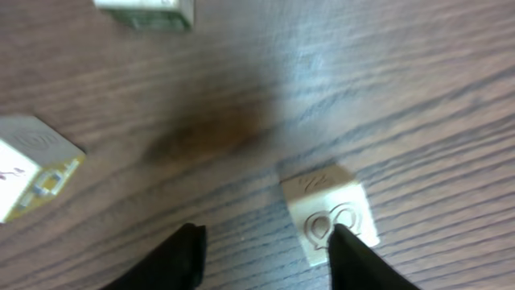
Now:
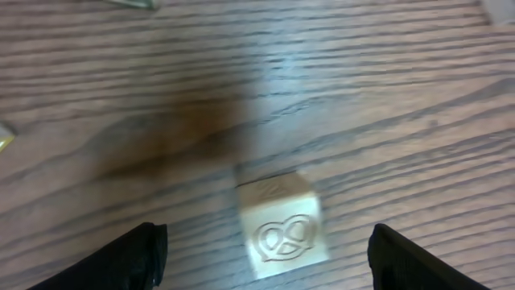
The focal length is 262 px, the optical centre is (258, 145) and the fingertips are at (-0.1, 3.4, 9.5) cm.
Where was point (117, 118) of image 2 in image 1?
[166, 130]
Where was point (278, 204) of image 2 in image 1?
[323, 195]
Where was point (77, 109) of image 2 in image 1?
[133, 126]
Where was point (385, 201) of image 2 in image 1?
[431, 184]
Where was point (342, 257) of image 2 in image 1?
[390, 243]
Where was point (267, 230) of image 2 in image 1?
[315, 220]
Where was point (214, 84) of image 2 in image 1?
[248, 90]
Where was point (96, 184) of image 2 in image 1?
[154, 190]
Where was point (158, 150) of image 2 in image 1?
[204, 155]
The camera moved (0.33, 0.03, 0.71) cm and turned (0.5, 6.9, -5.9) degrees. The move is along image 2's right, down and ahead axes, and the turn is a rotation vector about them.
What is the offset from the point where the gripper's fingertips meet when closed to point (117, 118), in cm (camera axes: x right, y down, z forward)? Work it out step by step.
In image 1: (166, 130)
Lens distortion: small, but the point shifts too little to triangulate reliably
Depth: about 11.5 cm
Right of the camera = (x - centre x) * depth / focal length = (117 - 258) * 11.5 / 262 = -6.2 cm
Down from the camera = (y - centre y) * depth / focal length = (118 - 145) * 11.5 / 262 = -1.2 cm
Offset = (right, down, depth) - fingertips = (-6.2, -1.2, 11.5) - (-0.1, 3.4, 9.5) = (-6.1, -4.6, 2.0) cm
Between the fingers? no
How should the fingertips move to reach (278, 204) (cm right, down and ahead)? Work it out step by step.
In image 1: (323, 195)
Lens distortion: small
Corrected for the turn = (323, 195) rotated by (-0.5, -6.9, 5.9) degrees = (285, 201)
Disparity in x = 285 - 278 = 7 px, too small to triangulate
Depth: about 9.8 cm
Right of the camera = (x - centre x) * depth / focal length = (278 - 258) * 9.8 / 262 = 0.7 cm
Down from the camera = (y - centre y) * depth / focal length = (204 - 145) * 9.8 / 262 = 2.2 cm
Offset = (right, down, depth) - fingertips = (0.7, 2.2, 9.8) - (-0.1, 3.4, 9.5) = (0.8, -1.2, 0.3) cm
Between the fingers? maybe
